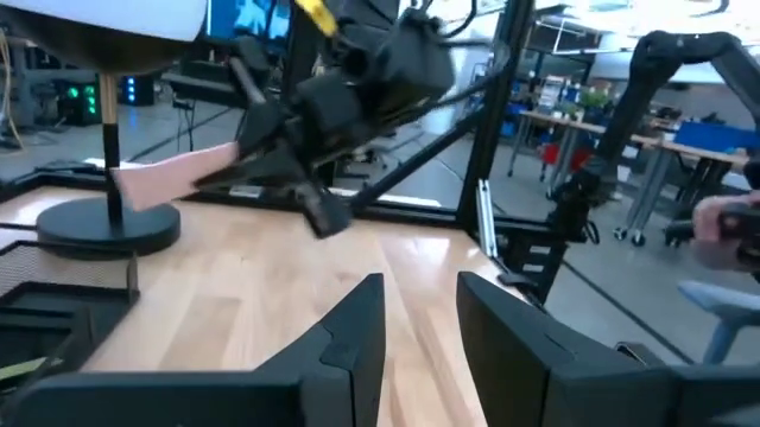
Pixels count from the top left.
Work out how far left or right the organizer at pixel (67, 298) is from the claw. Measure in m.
About 0.316 m left, I think.
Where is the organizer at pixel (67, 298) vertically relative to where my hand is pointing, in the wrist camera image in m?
Around 0.143 m down, I think.
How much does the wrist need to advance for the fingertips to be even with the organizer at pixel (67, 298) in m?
Approx. 0.220 m.
